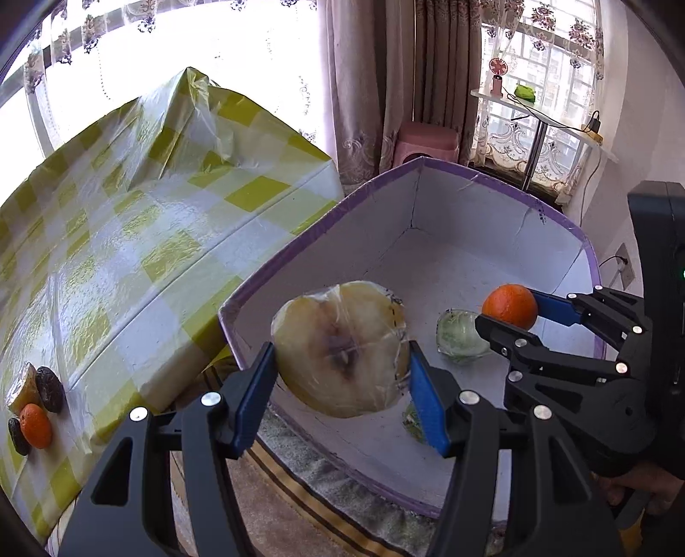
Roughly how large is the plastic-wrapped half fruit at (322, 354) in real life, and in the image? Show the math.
Actual size ≈ 5.5 cm
Endpoints: (277, 364), (406, 338)
Size in the image = sqrt((406 - 277)^2 + (364 - 338)^2) = 132 px
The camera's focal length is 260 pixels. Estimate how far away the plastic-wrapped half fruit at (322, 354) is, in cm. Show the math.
Depth = focal length * actual size / size in the image = 260 * 5.5 / 132 = 10.8 cm
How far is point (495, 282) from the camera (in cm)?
30.6
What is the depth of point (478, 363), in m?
0.240
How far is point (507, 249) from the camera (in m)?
0.300
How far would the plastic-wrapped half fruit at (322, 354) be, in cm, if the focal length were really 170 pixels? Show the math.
Depth = focal length * actual size / size in the image = 170 * 5.5 / 132 = 7.1 cm
